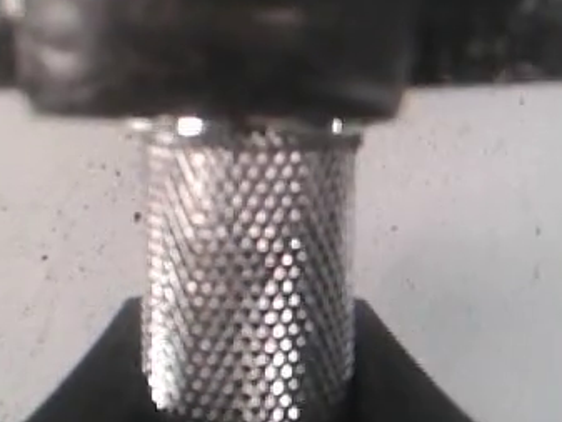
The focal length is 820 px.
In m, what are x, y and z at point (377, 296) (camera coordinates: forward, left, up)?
(0.178, -0.020, -0.018)

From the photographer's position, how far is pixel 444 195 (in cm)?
18.5

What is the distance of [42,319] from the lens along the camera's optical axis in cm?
14.5

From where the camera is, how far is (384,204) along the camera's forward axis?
0.586 feet

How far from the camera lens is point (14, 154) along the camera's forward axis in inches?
5.63

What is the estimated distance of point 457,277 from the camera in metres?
0.187

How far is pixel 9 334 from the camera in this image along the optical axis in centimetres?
14.3

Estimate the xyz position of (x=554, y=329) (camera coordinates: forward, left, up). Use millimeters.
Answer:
(199, -63, -27)

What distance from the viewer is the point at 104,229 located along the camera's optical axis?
14.8 cm

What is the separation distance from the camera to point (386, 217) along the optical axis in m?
0.179

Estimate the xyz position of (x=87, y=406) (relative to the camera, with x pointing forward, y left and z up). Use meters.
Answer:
(0.082, 0.019, -0.019)

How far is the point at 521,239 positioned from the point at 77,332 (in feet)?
0.342

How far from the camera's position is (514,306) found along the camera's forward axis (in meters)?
0.194
